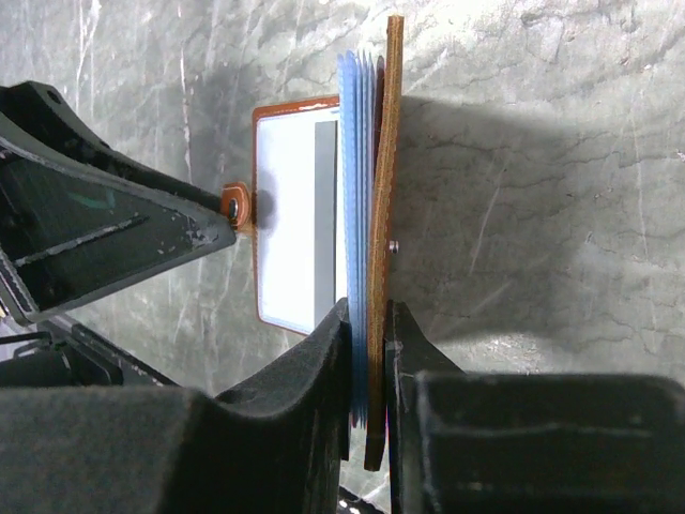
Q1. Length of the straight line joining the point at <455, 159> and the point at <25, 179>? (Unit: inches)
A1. around 6.5 inches

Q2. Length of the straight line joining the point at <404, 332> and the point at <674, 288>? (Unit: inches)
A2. around 3.0 inches

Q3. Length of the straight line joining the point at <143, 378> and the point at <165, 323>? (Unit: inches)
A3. around 2.8 inches

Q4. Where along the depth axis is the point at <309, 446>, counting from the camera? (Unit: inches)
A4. around 2.7 inches

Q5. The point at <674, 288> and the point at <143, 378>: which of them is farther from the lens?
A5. the point at <143, 378>

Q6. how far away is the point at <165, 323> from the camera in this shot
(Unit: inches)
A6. around 13.4 inches

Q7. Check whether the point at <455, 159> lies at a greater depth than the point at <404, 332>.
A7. yep

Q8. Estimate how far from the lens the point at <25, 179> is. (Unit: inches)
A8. around 7.5 inches

